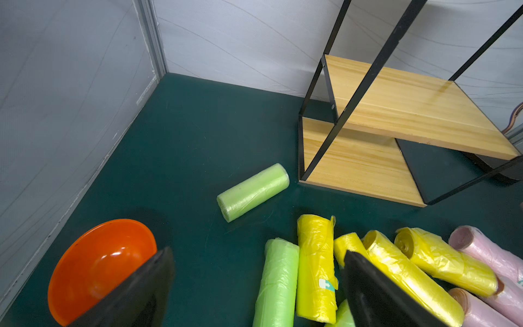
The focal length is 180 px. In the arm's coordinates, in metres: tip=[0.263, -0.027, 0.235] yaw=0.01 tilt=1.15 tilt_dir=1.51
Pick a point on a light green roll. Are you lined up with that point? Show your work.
Light green roll: pixel (267, 183)
Where the gripper would land if it went straight down: (238, 296)
Offset right in the image ~ 0.043 m
Offset up in the image ~ 0.159 m
Image right, in the arm's axes = (cos(yaw), sin(yaw)) = (cos(0.01), sin(0.01)) = (1.000, 0.010)
Image up, in the arm's axes = (-sin(yaw), cos(yaw)) = (-0.010, 1.000)
Move = offset right * image right + offset up * image up = 0.043 * (1.000, 0.010) + 0.159 * (-0.010, 1.000) = (0.041, 0.159) m
Target = tip + move = (0.263, -0.027) + (0.041, 0.159) = (0.304, 0.132) m
Length of the move = sqrt(0.041**2 + 0.159**2) = 0.164 m
Lined up (within 0.02 m)? 0.164 >= 0.02, so no
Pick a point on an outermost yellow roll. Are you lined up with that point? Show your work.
Outermost yellow roll: pixel (316, 307)
Where the gripper would land if it went straight down: (238, 296)
Offset right in the image ~ 0.101 m
Offset up in the image ~ -0.014 m
Image right, in the arm's axes = (cos(yaw), sin(yaw)) = (cos(0.01), sin(0.01)) = (1.000, 0.010)
Image up, in the arm's axes = (-sin(yaw), cos(yaw)) = (-0.010, 1.000)
Move = offset right * image right + offset up * image up = 0.101 * (1.000, 0.010) + (-0.014) * (-0.010, 1.000) = (0.101, -0.013) m
Target = tip + move = (0.263, -0.027) + (0.101, -0.013) = (0.364, -0.040) m
Length of the move = sqrt(0.101**2 + (-0.013)**2) = 0.102 m
Lined up (within 0.02 m)? 0.102 >= 0.02, so no
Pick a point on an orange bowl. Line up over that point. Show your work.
Orange bowl: pixel (102, 258)
Where the gripper would land if it went straight down: (238, 296)
Offset right in the image ~ -0.192 m
Offset up in the image ~ 0.039 m
Image right, in the arm's axes = (cos(yaw), sin(yaw)) = (cos(0.01), sin(0.01)) = (1.000, 0.010)
Image up, in the arm's axes = (-sin(yaw), cos(yaw)) = (-0.010, 1.000)
Move = offset right * image right + offset up * image up = -0.192 * (1.000, 0.010) + 0.039 * (-0.010, 1.000) = (-0.192, 0.037) m
Target = tip + move = (0.263, -0.027) + (-0.192, 0.037) = (0.071, 0.010) m
Length of the move = sqrt((-0.192)**2 + 0.037**2) = 0.196 m
Lined up already (within 0.02 m)? 0.196 >= 0.02, so no
